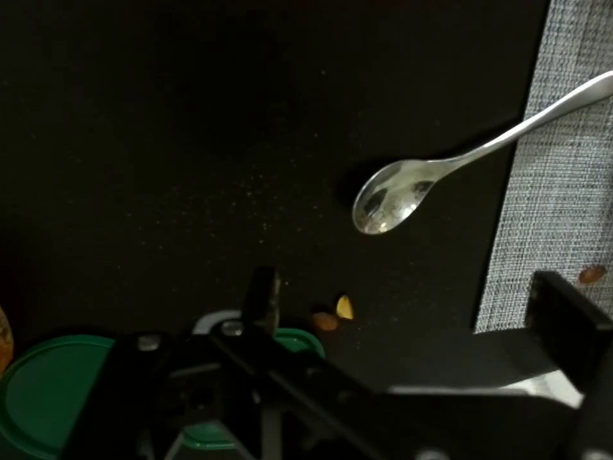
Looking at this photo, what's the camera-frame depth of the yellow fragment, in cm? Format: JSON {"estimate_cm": 27.9}
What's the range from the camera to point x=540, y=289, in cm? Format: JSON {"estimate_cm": 15.1}
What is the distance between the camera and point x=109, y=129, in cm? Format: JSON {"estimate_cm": 21.7}
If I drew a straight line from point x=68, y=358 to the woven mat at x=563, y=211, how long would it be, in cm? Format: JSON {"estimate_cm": 30.1}
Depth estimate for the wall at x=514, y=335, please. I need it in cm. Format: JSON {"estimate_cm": null}
